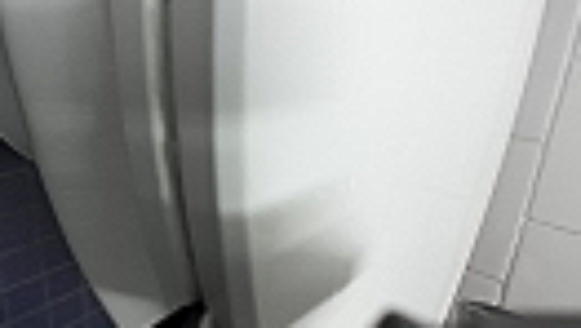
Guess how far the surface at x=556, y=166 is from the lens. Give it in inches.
Maybe 19.8 inches.
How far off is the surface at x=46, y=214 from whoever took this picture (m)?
It's about 0.505 meters away.
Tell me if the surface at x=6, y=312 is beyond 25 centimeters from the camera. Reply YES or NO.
YES
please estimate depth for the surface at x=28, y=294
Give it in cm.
Maybe 51.1 centimeters.
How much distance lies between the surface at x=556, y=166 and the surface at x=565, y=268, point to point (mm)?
I'd say 125 millimeters.
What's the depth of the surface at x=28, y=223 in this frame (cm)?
Approximately 49.1 centimeters.
